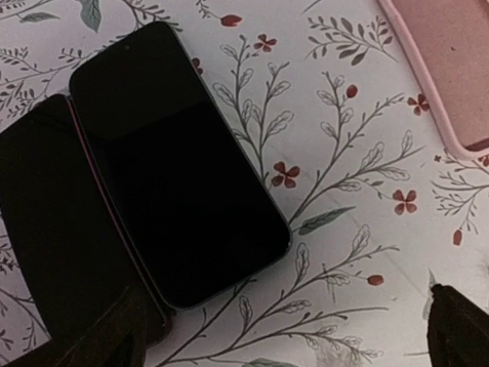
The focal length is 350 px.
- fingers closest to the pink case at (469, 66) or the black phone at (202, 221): the black phone
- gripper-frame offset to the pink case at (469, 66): 110 mm right, then 42 mm up, then 125 mm forward
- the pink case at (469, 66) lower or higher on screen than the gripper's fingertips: higher
